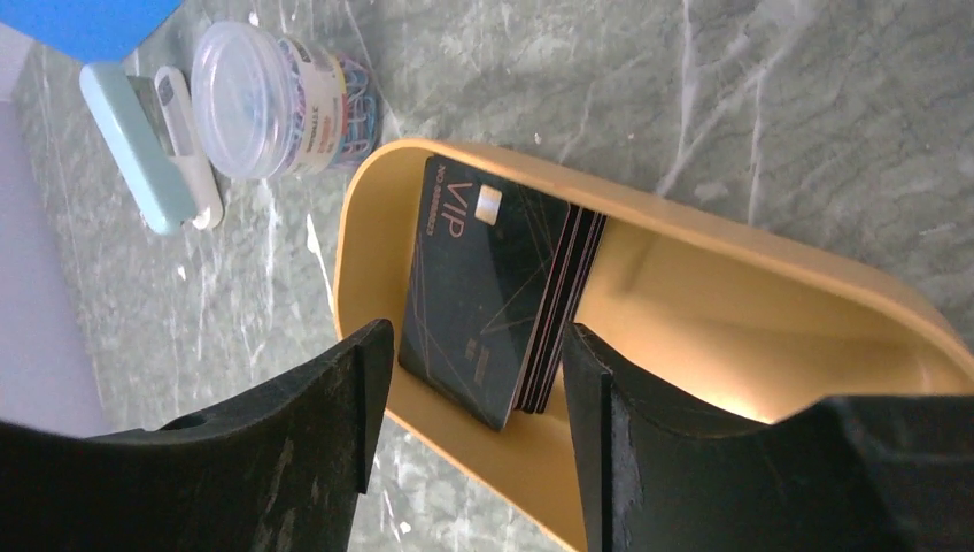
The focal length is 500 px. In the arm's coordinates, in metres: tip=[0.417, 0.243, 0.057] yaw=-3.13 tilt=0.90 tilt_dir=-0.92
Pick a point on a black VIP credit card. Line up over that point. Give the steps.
Black VIP credit card: pixel (505, 238)
Going straight down, the gripper lands at: (513, 322)
Gap right in the image ≈ -0.002 m
Gap up in the image ≈ 0.027 m
Image right, in the arm's axes = (cos(yaw), sin(yaw)) = (cos(-3.13), sin(-3.13)) = (-1.000, -0.012)
Image up, in the arm's axes = (-sin(yaw), cos(yaw)) = (0.012, -1.000)
Move = gap right × image right + gap up × image up = -0.002 × (-1.000, -0.012) + 0.027 × (0.012, -1.000) = (0.002, -0.027) m
New position = tip + move = (0.417, 0.243) + (0.002, -0.027) = (0.419, 0.216) m
Distance to move = √(0.002² + (-0.027)²) = 0.027 m
Already lined up (within 0.02 m)? 0.027 ≥ 0.02, so no
